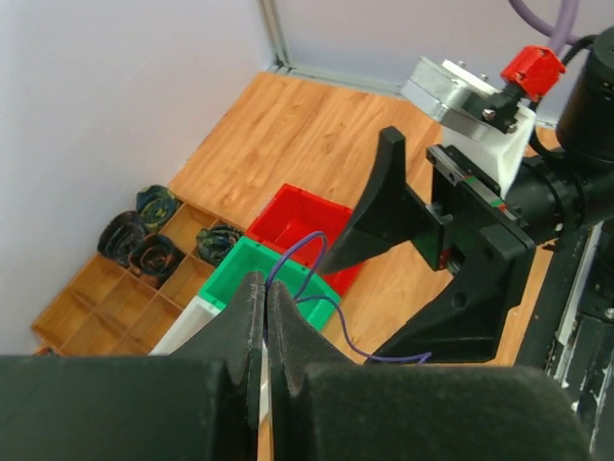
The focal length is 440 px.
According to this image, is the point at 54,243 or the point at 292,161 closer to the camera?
the point at 54,243

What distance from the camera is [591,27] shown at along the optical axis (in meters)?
0.738

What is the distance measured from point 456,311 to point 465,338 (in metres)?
0.027

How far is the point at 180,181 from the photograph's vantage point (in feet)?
3.000

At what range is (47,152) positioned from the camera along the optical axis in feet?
2.149

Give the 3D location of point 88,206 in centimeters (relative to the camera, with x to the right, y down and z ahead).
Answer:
(-39.3, -4.4, 75.7)

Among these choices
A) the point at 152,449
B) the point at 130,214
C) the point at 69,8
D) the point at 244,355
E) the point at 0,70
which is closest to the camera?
the point at 152,449

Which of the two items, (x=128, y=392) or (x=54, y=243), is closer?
(x=128, y=392)

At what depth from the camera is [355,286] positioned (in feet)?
2.349

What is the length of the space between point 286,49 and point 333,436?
3.750 ft

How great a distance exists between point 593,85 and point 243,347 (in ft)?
0.818

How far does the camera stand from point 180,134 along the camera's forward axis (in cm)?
90.0

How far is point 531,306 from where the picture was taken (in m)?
0.657

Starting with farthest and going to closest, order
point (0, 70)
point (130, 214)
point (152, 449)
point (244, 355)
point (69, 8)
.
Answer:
point (130, 214), point (69, 8), point (0, 70), point (244, 355), point (152, 449)

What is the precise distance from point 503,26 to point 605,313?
50.5cm

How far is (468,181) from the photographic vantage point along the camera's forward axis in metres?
0.263

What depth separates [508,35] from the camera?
0.806 m

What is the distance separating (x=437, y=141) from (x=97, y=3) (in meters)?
0.631

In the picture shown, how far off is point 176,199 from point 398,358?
2.079 feet

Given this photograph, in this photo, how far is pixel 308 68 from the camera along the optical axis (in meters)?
1.084

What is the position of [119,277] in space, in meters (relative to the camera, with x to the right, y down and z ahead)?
(-0.336, 0.084, 0.758)

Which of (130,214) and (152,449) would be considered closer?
(152,449)

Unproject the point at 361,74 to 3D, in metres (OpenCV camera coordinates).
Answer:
(0.124, -0.361, 1.033)
